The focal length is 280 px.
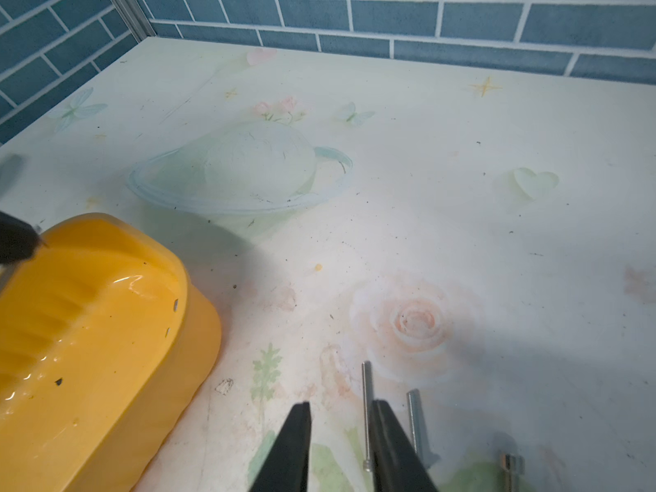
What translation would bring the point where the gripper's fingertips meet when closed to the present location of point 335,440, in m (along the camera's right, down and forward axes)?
(0.003, 0.057, 0.071)

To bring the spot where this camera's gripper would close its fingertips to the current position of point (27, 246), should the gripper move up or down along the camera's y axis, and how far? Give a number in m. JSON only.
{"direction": "up", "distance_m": 0.053}

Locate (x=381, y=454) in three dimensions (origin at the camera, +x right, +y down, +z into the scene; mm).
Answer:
(14, 51, 70)

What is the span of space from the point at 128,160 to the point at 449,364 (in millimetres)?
430

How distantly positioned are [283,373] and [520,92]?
35.5cm

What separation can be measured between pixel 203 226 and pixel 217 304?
87mm

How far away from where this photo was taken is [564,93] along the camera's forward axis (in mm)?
288

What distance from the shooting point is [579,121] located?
0.868 feet

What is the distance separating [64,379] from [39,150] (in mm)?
385

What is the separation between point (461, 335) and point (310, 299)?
0.362ft

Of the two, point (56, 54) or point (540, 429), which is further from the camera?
point (56, 54)

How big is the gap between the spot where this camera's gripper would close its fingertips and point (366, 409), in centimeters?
9.0

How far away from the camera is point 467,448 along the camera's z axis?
0.152 metres

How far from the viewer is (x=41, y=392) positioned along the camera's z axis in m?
0.215

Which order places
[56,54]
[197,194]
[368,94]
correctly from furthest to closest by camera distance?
1. [56,54]
2. [368,94]
3. [197,194]

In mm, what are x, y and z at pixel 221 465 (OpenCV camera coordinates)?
(-66, 128, 169)

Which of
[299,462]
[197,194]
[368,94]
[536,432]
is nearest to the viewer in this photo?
[299,462]

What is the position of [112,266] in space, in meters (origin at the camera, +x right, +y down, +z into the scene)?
(-0.188, 0.017, 0.243)

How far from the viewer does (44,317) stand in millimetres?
225

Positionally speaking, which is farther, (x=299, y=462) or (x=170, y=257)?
(x=170, y=257)

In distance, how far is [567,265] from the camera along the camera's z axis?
19.6 cm

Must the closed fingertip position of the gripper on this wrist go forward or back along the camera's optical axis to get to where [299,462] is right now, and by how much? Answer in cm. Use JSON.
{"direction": "back", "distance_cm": 2.6}

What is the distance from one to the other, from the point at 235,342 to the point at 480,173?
0.252 m

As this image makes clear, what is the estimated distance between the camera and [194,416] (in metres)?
0.187

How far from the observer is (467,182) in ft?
0.818

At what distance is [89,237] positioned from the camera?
22.1cm

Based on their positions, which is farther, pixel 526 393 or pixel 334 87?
pixel 334 87
